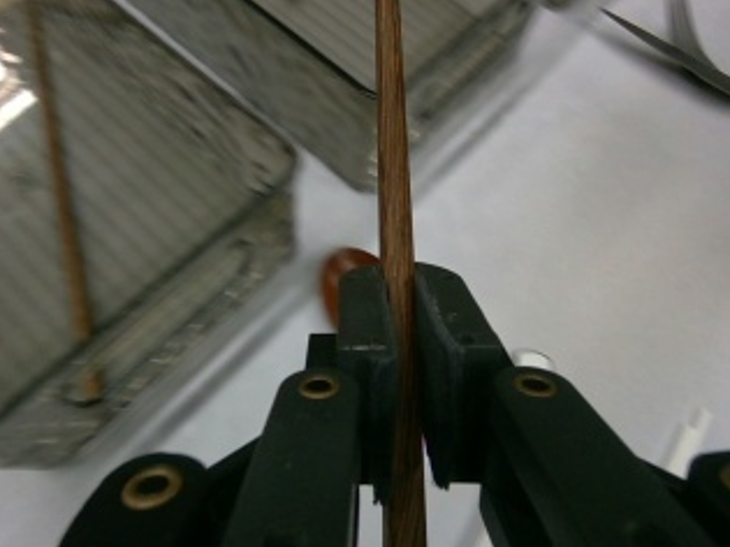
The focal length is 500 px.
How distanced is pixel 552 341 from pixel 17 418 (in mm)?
224

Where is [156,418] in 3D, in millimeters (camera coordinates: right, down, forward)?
(-93, 64, 221)

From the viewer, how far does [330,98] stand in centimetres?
22.1

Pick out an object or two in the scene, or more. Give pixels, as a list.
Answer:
- stick (395, 168)

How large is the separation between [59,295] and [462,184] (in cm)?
21.2

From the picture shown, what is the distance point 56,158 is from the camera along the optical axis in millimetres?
258

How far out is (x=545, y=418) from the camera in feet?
0.210

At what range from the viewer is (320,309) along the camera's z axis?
246 mm

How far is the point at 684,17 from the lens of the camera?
331mm

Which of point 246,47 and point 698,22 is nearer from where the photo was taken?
point 246,47

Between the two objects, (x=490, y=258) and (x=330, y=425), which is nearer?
(x=330, y=425)

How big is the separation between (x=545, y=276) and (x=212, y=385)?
0.175 m

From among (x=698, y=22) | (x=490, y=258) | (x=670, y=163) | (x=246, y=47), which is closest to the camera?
(x=246, y=47)

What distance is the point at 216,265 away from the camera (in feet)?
0.614

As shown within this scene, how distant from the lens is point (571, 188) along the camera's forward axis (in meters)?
0.284

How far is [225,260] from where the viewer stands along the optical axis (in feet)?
0.627

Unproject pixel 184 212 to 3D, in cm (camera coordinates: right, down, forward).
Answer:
(-9.2, -3.1, 25.5)

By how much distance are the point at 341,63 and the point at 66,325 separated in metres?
0.206
